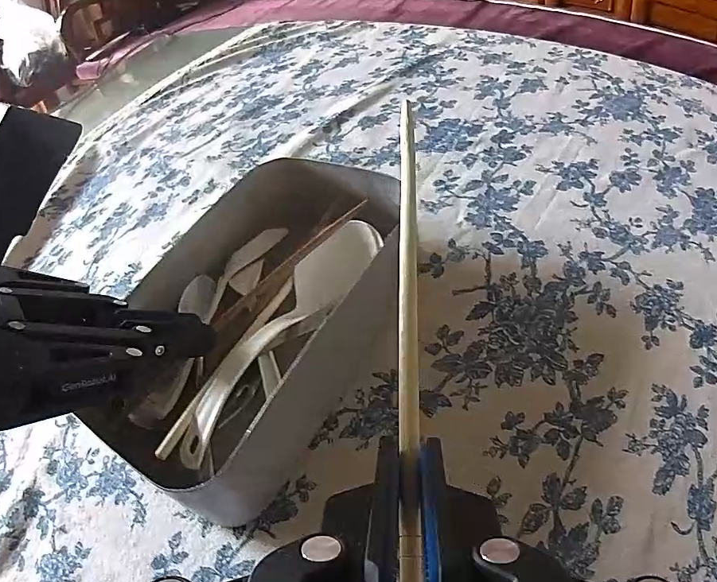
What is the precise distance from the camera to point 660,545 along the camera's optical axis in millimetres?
169

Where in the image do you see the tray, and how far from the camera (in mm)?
[260,471], 202 mm

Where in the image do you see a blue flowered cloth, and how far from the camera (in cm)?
[689, 312], 24.7 cm

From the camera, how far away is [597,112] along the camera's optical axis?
409 millimetres

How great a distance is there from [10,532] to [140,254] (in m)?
0.23

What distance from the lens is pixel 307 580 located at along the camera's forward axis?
0.07 metres

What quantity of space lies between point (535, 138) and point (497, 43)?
246mm

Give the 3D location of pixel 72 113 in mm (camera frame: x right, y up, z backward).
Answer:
(-497, 313, -704)

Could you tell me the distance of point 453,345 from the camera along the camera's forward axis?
0.868 feet

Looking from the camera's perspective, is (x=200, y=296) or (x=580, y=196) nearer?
(x=200, y=296)

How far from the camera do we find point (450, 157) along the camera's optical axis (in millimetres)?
385

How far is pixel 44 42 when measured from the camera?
4.644ft

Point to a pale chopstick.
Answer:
(407, 274)

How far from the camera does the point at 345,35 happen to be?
2.101ft

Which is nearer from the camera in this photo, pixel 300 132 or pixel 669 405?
pixel 669 405

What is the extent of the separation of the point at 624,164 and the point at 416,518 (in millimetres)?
357

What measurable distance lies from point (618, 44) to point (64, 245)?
984 millimetres

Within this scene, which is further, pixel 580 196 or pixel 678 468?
pixel 580 196

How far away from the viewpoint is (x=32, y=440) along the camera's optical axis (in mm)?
270

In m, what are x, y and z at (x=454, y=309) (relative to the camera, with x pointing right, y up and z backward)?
(0.056, -0.011, -0.281)
